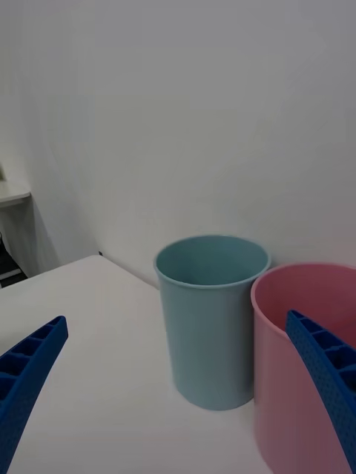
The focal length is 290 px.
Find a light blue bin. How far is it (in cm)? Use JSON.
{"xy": [211, 319], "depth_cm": 36.3}
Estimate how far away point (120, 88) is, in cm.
62.3
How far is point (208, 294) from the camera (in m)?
0.347
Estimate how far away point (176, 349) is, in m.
0.423
